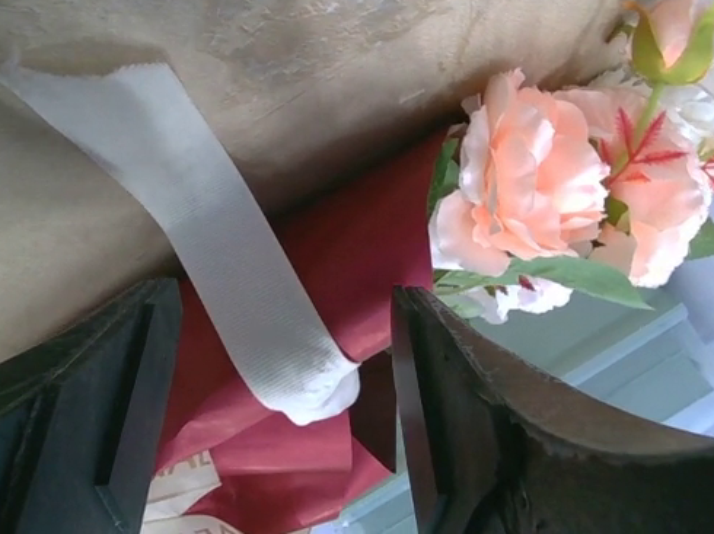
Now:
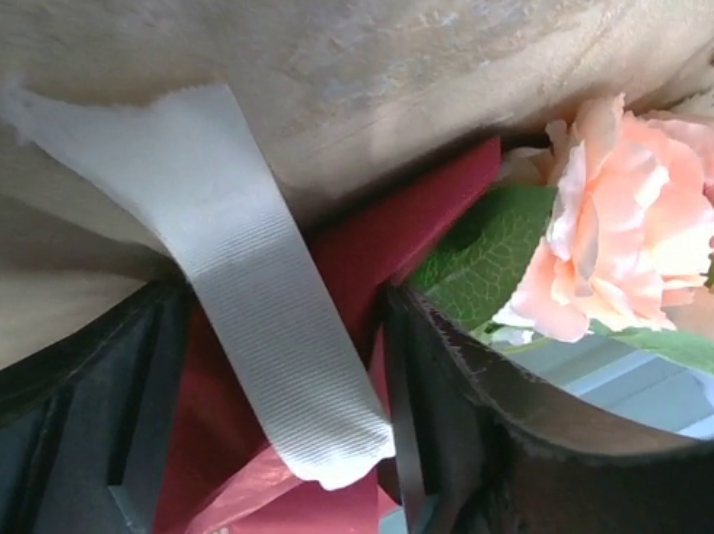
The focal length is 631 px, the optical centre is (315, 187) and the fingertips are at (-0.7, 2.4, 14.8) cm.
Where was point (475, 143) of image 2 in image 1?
[403, 120]
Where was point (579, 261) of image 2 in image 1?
[488, 204]
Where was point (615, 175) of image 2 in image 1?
[511, 131]
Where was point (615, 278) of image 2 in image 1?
[519, 216]
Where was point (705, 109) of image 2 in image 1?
[616, 83]
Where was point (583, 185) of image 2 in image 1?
[487, 142]
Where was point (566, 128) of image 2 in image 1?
[479, 102]
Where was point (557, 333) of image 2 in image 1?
[482, 270]
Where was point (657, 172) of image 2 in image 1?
[543, 125]
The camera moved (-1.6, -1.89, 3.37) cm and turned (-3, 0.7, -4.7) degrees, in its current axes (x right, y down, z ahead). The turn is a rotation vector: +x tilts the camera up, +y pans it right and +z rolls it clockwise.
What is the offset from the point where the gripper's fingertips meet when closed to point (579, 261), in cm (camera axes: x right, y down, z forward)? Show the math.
In image 1: (488, 204)
Lens distortion: small
With the camera's turn undone = (488, 204) rotated by (3, -0.7, 4.7) degrees = (479, 185)
Disparity in x = 479 − 579 = -100 px
Pixels from centre = 479 − 315 = 164 px
Depth = (focal length × move right − pixels from centre × move ahead) / disparity = (631 × (-1.6) − 164 × 3.37) / (-100) = (-1009.6 − 552.68) / (-100) = -1562.28 / (-100) = 15.6 cm
Right of the camera = (x − centre x) × depth / focal length = (579 − 315) × 15.6 / 631 = 6.5 cm
Down from the camera = (y − centre y) × depth / focal length = (261 − 187) × 15.6 / 631 = 1.8 cm
Offset = (right, down, depth) − fingertips = (6.5, 1.8, 15.6) − (-0.7, 2.4, 14.8) = (7.2, -0.6, 0.8) cm
Is that point where the fingertips would close? no
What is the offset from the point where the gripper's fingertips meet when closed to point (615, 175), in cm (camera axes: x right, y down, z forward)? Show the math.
In image 1: (511, 131)
Lens distortion: small
With the camera's turn undone = (511, 131) rotated by (3, -0.7, 4.7) degrees = (509, 114)
Disparity in x = 509 − 615 = -106 px
Pixels from centre = 509 − 315 = 194 px
Depth = (focal length × move right − pixels from centre × move ahead) / disparity = (631 × (-1.6) − 194 × 3.37) / (-106) = (-1009.6 − 653.78) / (-106) = -1663.38 / (-106) = 15.7 cm
Right of the camera = (x − centre x) × depth / focal length = (615 − 315) × 15.7 / 631 = 7.5 cm
Down from the camera = (y − centre y) × depth / focal length = (175 − 187) × 15.7 / 631 = -0.3 cm
Offset = (right, down, depth) − fingertips = (7.5, -0.3, 15.7) − (-0.7, 2.4, 14.8) = (8.2, -2.7, 0.9) cm
Is that point where the fingertips would close? no
